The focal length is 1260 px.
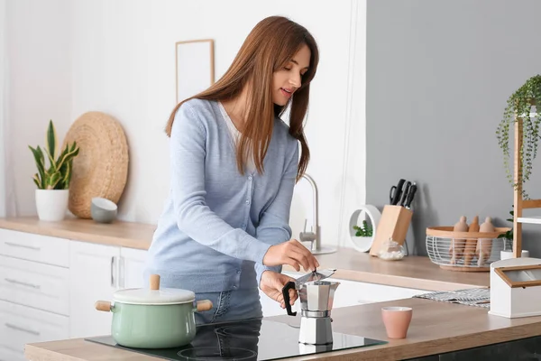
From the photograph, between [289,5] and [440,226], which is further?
[289,5]

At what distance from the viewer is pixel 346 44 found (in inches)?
218

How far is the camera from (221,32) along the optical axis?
6.36m

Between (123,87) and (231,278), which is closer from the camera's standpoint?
(231,278)

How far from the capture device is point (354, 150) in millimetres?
5519

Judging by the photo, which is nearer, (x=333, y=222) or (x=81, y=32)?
(x=333, y=222)

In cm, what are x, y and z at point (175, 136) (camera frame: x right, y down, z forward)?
(-24, -11, 318)

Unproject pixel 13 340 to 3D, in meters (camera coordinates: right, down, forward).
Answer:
(-1.39, 0.86, 6.78)

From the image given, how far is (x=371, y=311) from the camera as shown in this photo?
3.23m

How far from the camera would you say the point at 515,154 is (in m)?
4.23

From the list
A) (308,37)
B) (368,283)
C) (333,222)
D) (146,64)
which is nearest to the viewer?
(308,37)

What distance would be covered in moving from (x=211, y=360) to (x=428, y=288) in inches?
71.6

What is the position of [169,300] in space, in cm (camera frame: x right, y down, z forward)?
(-21, 25, 260)

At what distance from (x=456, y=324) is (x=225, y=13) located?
3606mm

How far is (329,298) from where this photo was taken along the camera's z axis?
2676 mm

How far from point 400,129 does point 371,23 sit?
1.58 feet

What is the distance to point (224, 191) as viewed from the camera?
10.6ft

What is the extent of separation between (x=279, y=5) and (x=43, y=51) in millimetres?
2086

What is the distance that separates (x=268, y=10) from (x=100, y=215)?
1.57 m

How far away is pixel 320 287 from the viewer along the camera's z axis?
2601 mm

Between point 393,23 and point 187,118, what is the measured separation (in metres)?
2.19

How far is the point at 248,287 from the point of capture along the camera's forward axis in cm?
338

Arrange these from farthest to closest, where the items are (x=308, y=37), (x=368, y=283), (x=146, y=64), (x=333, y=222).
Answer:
(x=146, y=64), (x=333, y=222), (x=368, y=283), (x=308, y=37)
